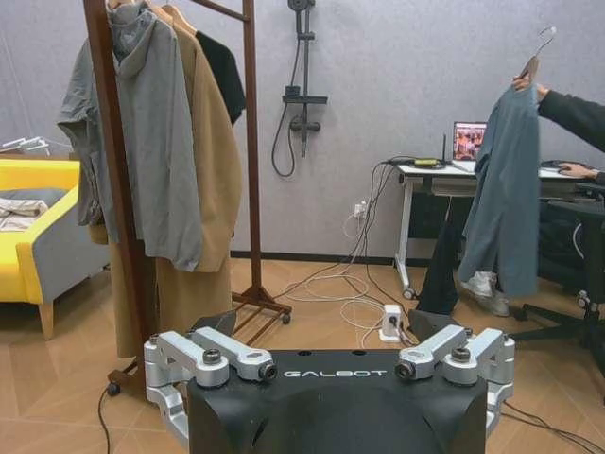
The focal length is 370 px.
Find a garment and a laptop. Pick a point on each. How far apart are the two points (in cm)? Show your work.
Garment: pixel (503, 192), depth ≈ 123.1 cm
Laptop: pixel (470, 141), depth ≈ 217.3 cm
Difference across the image ≈ 50.3 cm
Depth difference = 217.3 - 123.1 = 94.2 cm
Distance = √(difference across the image² + depth difference²) = √(50.3² + 94.2²) = 106.8 cm
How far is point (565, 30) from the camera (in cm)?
214.5
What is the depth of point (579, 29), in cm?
214.0
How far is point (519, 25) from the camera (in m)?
2.15
